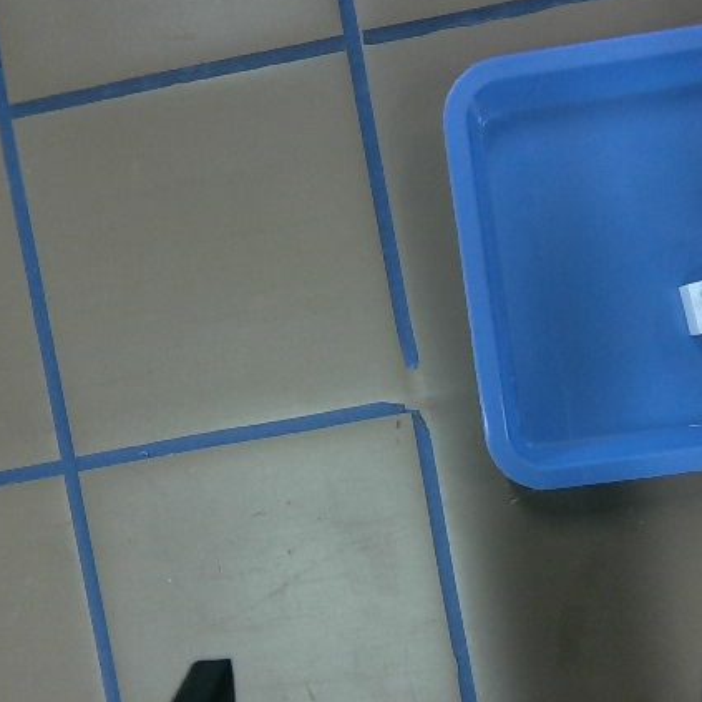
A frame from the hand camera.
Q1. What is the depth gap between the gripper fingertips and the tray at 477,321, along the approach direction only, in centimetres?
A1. Looks like 31.9 centimetres.

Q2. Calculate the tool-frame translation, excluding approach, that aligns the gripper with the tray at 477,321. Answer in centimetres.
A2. It's 2.6 centimetres right and 6.6 centimetres up.

